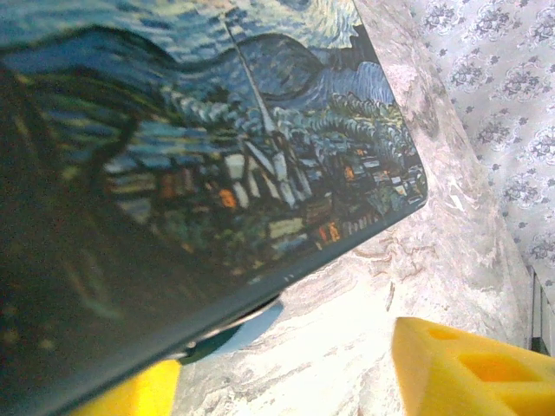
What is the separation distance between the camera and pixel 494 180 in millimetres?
626

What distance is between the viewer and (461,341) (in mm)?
74

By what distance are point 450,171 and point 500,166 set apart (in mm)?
268

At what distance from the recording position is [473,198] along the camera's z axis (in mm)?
465

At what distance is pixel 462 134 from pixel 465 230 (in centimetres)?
24.2

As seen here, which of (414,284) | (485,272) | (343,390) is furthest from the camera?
(485,272)

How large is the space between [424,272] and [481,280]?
0.151m

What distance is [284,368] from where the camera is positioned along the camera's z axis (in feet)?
0.457

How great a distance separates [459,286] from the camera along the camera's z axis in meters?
0.314

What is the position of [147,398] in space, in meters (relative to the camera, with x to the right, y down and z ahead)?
(-0.029, 0.041, 0.072)

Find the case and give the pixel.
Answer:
[217,156]

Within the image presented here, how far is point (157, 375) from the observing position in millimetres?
77

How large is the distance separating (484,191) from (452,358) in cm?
54.9

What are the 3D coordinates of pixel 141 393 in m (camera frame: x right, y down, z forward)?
(-0.029, 0.038, 0.070)

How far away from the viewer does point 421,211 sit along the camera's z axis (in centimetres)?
30.9

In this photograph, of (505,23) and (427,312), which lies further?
(505,23)

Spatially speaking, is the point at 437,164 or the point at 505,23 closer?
the point at 437,164

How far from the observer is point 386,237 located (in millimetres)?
241
